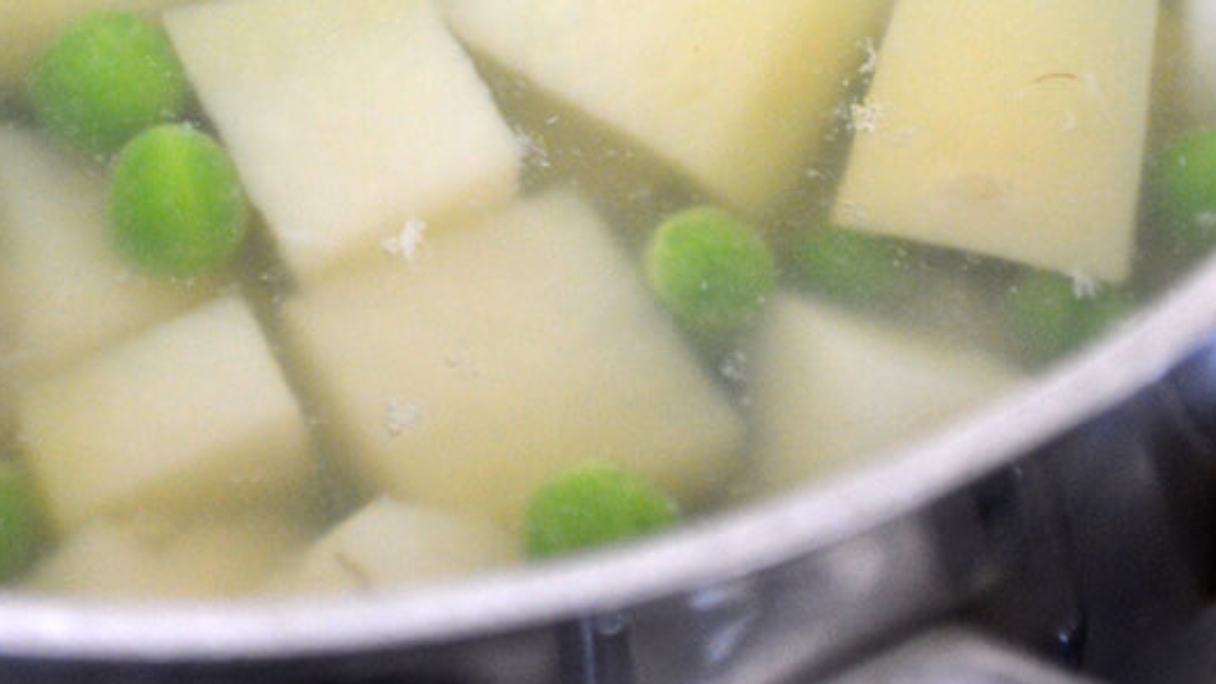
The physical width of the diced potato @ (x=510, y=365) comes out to 2.7 centimetres.
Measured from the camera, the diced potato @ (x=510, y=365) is 23.2 centimetres away.
